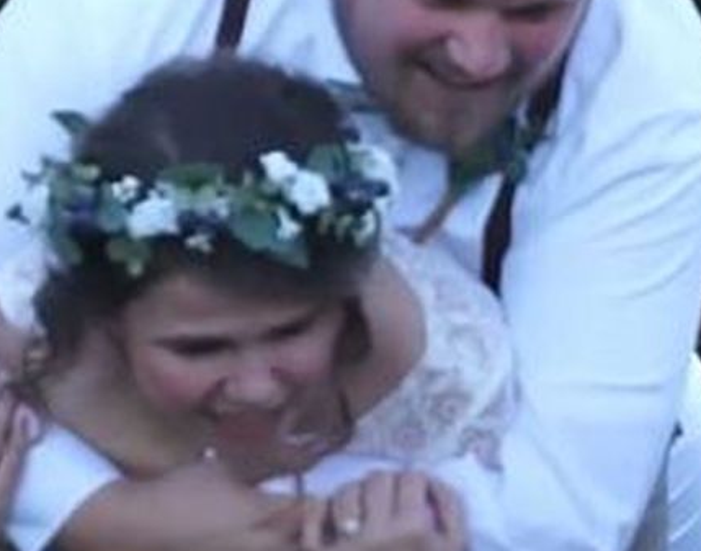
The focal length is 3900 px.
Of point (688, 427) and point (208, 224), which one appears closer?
point (208, 224)

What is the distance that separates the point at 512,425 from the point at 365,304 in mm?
164

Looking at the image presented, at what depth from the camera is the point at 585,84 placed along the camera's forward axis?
11.1ft

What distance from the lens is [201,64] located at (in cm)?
321

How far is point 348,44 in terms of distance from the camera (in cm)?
332

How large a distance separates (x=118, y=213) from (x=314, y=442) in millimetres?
284

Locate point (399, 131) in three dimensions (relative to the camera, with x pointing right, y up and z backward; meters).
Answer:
(0.04, 0.12, -3.33)

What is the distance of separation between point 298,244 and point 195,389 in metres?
0.18

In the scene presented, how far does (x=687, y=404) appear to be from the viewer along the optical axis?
13.4 feet

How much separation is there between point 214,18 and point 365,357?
35 cm

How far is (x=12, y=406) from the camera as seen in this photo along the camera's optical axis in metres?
3.26

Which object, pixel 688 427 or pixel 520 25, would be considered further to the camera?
pixel 688 427

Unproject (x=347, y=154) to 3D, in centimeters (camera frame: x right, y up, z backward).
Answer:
(0, 10, -313)

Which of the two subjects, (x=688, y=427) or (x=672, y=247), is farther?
(x=688, y=427)

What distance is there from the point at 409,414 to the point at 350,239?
0.21 meters

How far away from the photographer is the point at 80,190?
3.12 metres

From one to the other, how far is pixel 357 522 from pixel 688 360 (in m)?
0.41

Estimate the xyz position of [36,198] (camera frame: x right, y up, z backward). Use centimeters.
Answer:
(-26, 6, -318)

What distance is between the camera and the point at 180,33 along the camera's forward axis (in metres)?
3.36

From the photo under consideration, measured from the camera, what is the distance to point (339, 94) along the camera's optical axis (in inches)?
129

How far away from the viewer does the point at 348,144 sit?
10.4ft
